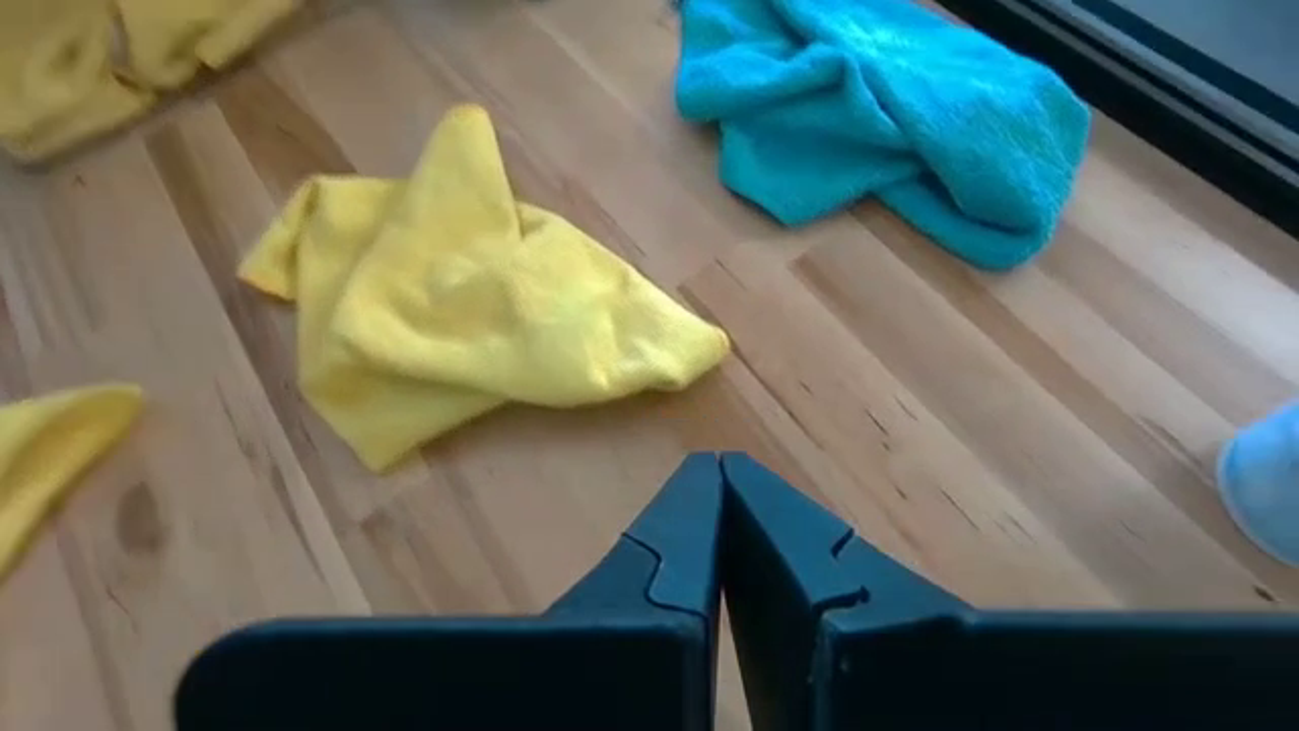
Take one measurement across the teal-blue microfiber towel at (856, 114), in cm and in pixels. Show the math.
Physical span ≈ 19.4 cm
Edges: (678, 75), (1078, 163)
Span in pixels = sqrt((1078 - 678)^2 + (163 - 75)^2) = 410 px
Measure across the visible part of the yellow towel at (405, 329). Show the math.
Physical span ≈ 13.7 cm
Edges: (301, 382), (590, 237)
Span in pixels = sqrt((590 - 301)^2 + (382 - 237)^2) = 323 px
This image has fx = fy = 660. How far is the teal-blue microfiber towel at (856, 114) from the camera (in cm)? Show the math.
Distance from the camera = focal length * physical span / span in pixels = 660 * 19.4 / 410 = 31.2 cm
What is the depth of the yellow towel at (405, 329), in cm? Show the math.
Distance from the camera = focal length * physical span / span in pixels = 660 * 13.7 / 323 = 28.0 cm
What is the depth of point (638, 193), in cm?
32.8
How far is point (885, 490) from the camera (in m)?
0.257
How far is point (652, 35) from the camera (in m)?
0.377
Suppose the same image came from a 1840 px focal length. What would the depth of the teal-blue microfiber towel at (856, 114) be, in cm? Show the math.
Distance from the camera = focal length * physical span / span in pixels = 1840 * 19.4 / 410 = 87.1 cm
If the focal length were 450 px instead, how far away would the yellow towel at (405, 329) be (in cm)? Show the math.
Distance from the camera = focal length * physical span / span in pixels = 450 * 13.7 / 323 = 19.1 cm
